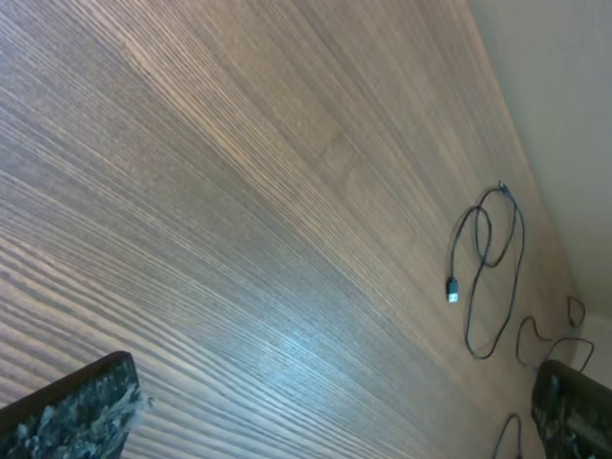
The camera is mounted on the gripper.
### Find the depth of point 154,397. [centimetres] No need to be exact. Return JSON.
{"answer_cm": 29}

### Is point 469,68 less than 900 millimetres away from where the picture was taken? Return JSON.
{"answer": true}

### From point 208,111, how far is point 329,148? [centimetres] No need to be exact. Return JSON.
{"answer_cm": 12}

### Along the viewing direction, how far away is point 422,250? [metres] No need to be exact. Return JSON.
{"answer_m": 0.49}

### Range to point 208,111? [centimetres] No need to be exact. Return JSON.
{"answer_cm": 30}

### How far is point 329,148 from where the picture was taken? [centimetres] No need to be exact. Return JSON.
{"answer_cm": 38}

